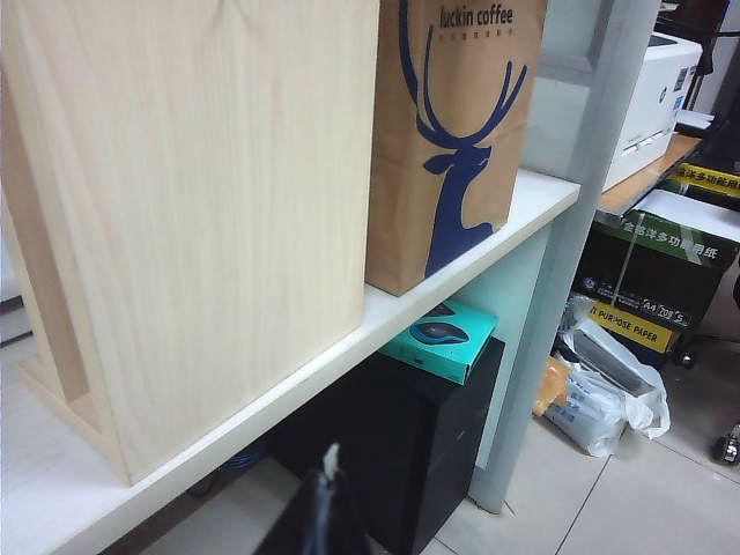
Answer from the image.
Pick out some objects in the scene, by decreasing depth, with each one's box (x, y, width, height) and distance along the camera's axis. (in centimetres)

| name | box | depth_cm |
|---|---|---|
| white plastic bag | [545, 364, 81, 93] | 129.0 |
| white printer | [604, 32, 98, 159] | 86.8 |
| black cabinet | [268, 339, 235, 216] | 86.6 |
| teal mouse box | [379, 301, 118, 84] | 85.0 |
| brown paper bag | [365, 0, 182, 295] | 40.6 |
| light wooden box | [2, 0, 376, 482] | 23.7 |

